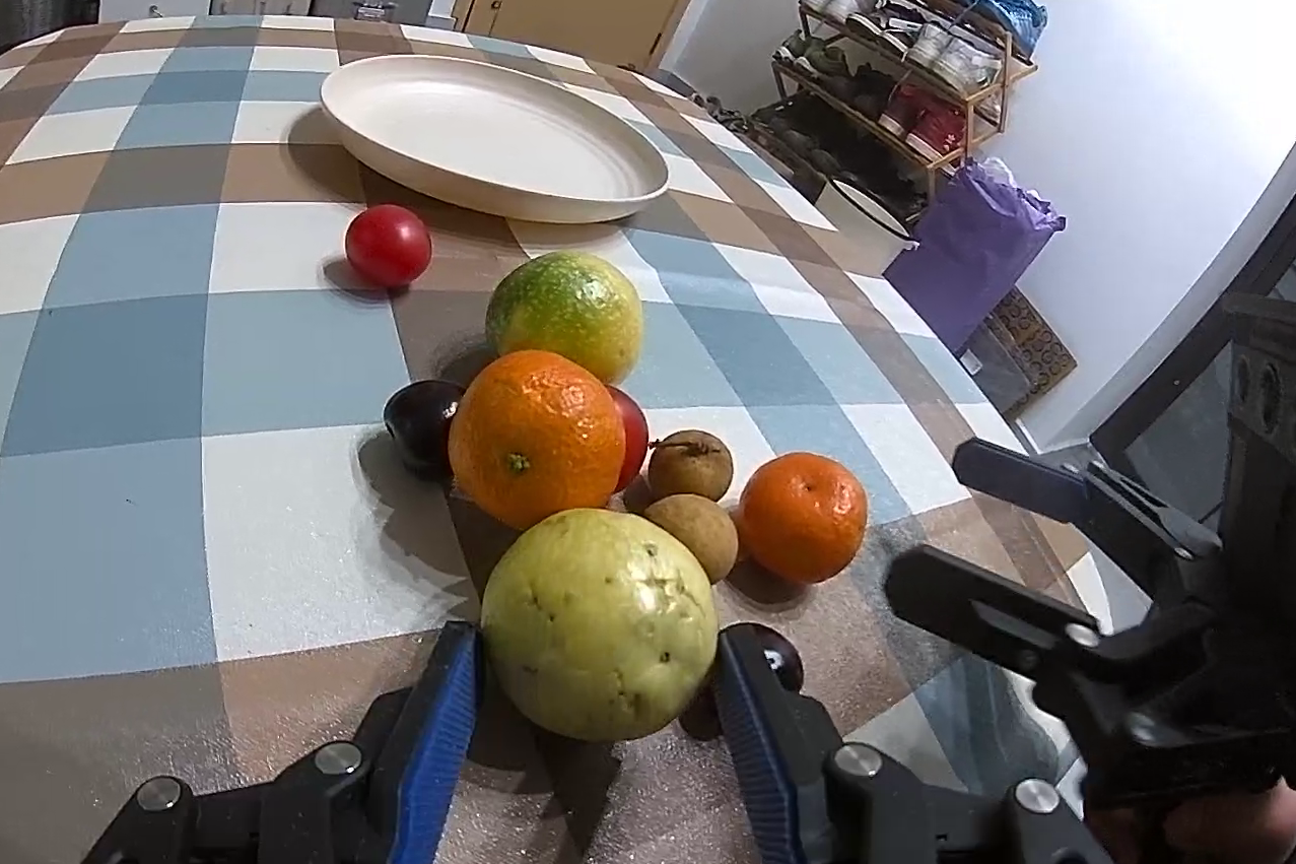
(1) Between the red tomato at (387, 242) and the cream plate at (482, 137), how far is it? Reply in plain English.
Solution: Just about 16.7 cm.
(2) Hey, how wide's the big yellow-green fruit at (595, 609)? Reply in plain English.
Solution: Looks like 4.5 cm.
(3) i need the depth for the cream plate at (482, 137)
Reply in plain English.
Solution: 31.4 cm, roughly.
